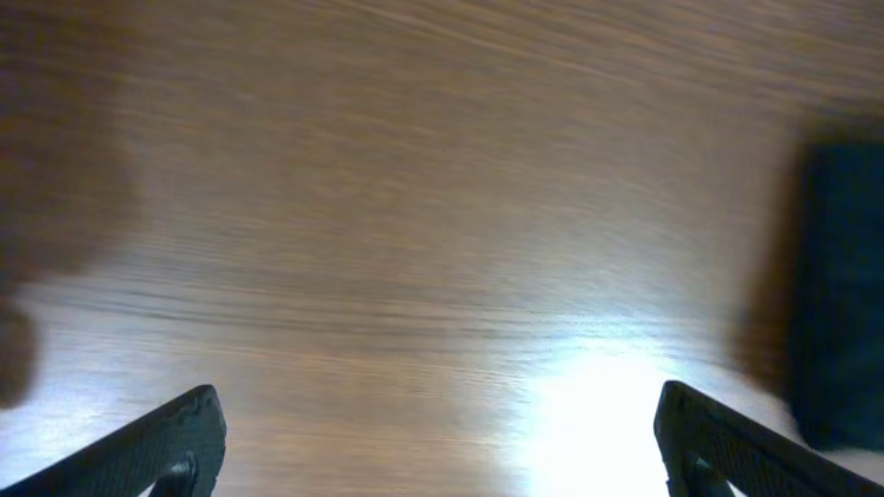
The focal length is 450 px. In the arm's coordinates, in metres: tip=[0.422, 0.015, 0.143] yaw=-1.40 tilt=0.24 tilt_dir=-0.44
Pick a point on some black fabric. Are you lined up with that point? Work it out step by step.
Black fabric: pixel (836, 330)
Spot straight below the gripper: (403, 239)
Error right in the picture ≈ 0.274 m
Error up in the picture ≈ -0.064 m
Picture right, in the arm's axes = (cos(yaw), sin(yaw)) = (cos(-1.40), sin(-1.40)) = (0.170, -0.985)
Picture up, in the arm's axes = (-sin(yaw), cos(yaw)) = (0.985, 0.170)
Move = error right × picture right + error up × picture up = 0.274 × (0.170, -0.985) + (-0.064) × (0.985, 0.170) = (-0.016, -0.281) m
Target = tip + move = (0.422, 0.015) + (-0.016, -0.281) = (0.406, -0.266) m
Length of the move = √((-0.016)² + (-0.281)²) = 0.281 m
Lined up (within 0.02 m)? 0.281 ≥ 0.02, so no
